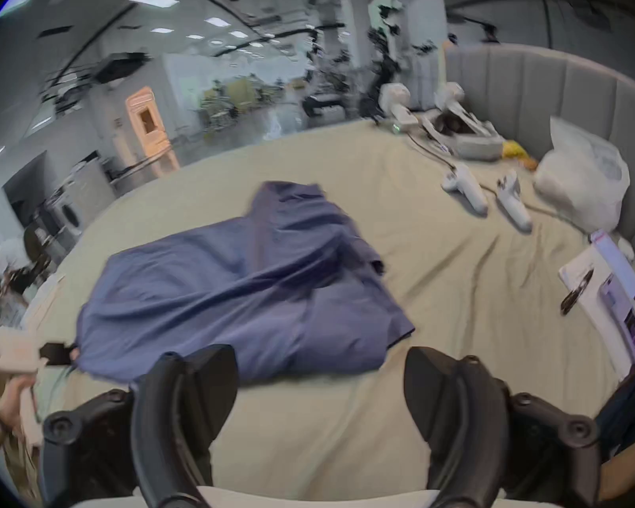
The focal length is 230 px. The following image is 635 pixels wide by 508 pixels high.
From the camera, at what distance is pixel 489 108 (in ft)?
1.707

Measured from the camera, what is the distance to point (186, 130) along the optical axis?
537.9cm

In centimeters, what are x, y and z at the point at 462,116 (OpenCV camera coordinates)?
(42.0, -39.9, 48.2)

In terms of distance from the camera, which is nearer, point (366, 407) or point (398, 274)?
point (366, 407)

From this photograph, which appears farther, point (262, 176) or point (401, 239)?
point (262, 176)

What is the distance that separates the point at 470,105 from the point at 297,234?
2.820ft

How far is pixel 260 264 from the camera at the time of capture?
1.054 ft

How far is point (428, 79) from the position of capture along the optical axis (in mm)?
2116

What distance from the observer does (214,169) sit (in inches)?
29.92

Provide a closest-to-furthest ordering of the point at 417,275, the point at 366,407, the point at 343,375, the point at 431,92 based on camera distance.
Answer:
1. the point at 366,407
2. the point at 343,375
3. the point at 417,275
4. the point at 431,92

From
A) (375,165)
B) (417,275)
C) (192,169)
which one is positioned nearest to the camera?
(417,275)

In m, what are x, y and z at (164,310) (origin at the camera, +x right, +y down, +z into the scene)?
(-0.236, 0.088, 0.290)

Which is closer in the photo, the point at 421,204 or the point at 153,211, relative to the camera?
the point at 421,204

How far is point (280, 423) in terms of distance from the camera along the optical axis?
173 millimetres

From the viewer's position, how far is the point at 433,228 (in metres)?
0.321

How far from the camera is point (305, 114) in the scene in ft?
12.339

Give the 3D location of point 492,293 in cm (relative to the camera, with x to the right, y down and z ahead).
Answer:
(21.5, 5.0, 22.0)

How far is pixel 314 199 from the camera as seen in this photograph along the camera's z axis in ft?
1.364

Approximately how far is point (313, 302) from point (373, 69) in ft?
9.242

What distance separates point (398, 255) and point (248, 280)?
0.202 metres

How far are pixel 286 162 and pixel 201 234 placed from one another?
13.36 inches

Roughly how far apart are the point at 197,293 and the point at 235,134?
4.722 m

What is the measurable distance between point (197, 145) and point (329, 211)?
211.85 inches
